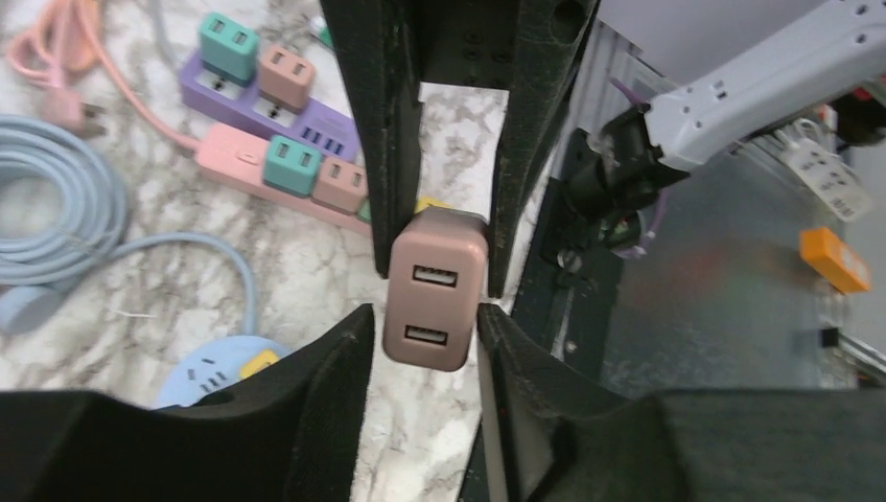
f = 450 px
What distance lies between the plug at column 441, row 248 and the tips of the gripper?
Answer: 1.4 inches
